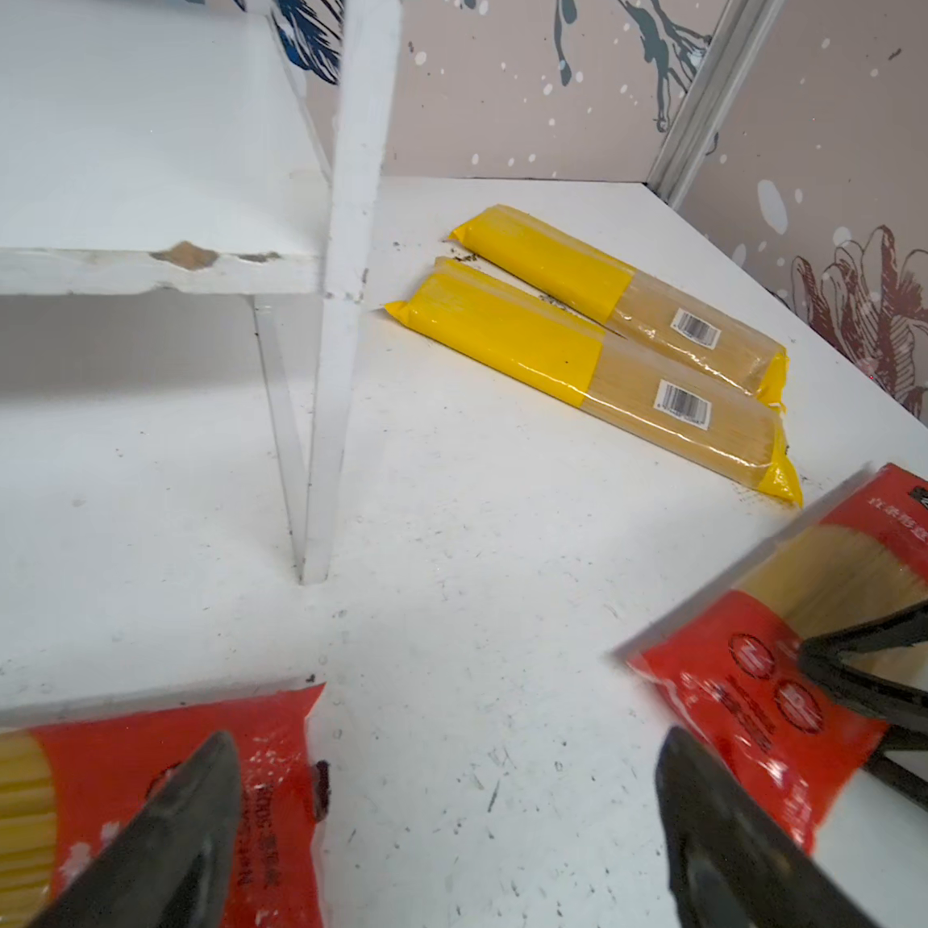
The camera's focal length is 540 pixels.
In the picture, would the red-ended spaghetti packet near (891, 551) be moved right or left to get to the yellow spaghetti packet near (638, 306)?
Left
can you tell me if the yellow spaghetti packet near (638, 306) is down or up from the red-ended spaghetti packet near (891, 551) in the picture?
Up
